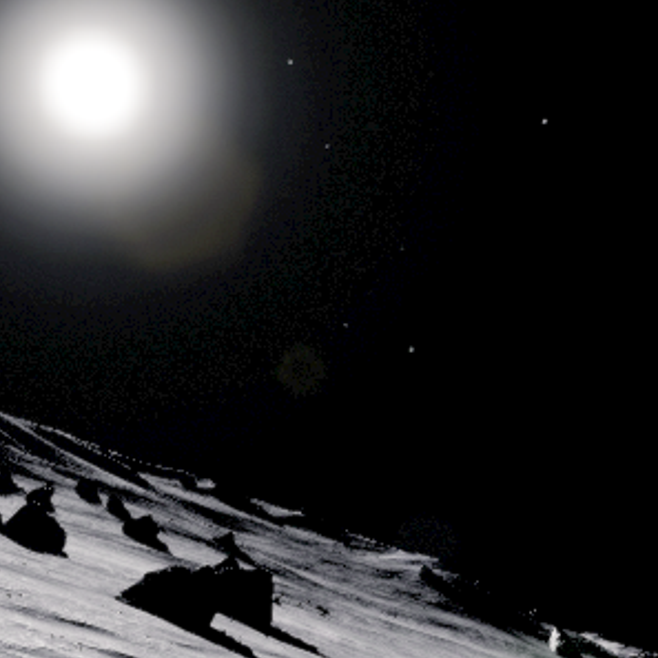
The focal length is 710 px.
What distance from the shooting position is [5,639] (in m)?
3.72

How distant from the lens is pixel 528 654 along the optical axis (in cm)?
6492

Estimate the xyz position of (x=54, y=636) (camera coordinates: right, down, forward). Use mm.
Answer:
(-1755, 2005, 4320)

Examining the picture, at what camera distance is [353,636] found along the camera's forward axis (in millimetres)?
21781

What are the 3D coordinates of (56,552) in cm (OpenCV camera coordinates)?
(-575, 488, 1460)

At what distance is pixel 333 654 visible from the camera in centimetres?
1315

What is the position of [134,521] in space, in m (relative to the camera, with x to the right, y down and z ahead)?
(-9.85, 10.13, 35.13)

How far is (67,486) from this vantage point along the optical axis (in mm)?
51422

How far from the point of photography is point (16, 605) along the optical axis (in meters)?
5.08

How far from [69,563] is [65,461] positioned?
2304 inches

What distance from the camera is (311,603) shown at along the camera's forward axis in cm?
3052

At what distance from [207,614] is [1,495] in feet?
99.1

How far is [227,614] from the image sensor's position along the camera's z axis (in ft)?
44.8

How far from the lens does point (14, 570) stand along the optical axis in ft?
25.5
